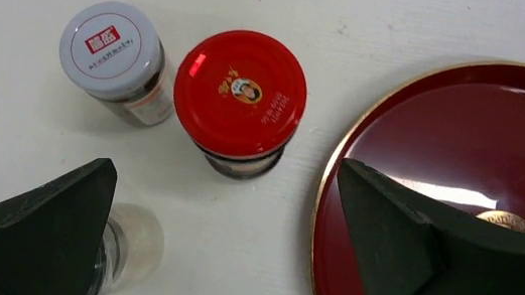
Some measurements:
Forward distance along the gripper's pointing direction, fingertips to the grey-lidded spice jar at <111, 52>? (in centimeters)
10.5
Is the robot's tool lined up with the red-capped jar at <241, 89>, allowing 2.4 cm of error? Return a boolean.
true
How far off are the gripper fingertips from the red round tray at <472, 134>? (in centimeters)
25.6
